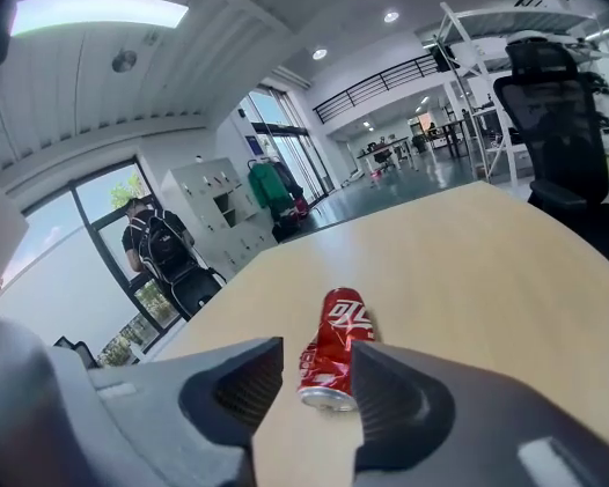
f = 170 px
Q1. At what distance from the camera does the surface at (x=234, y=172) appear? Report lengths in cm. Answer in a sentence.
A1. As far as I can tell, the surface at (x=234, y=172) is 222.3 centimeters from the camera.

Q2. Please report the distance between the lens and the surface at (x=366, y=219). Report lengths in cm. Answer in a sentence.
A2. Looking through the camera, the surface at (x=366, y=219) is about 58.5 centimeters away.

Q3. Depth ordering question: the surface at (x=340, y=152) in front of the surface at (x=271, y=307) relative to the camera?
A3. no

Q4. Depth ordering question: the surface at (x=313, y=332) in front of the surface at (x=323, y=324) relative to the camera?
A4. no

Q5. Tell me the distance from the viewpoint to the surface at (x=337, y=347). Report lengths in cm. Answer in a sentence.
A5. As far as I can tell, the surface at (x=337, y=347) is 14.6 centimeters from the camera.

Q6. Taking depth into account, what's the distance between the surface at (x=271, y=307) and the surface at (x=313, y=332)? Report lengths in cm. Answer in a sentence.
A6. The real-world distance between the surface at (x=271, y=307) and the surface at (x=313, y=332) is approximately 16.2 centimeters.

